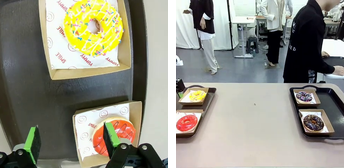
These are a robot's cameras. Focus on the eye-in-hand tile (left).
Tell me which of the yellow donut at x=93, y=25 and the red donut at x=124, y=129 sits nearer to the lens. the yellow donut
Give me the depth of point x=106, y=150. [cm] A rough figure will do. 26 centimetres
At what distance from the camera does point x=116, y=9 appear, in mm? 201 millimetres
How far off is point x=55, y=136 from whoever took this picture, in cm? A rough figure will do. 27 centimetres
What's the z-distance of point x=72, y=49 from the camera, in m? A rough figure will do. 0.22 metres
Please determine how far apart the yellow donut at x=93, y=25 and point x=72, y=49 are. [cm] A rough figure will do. 5 centimetres
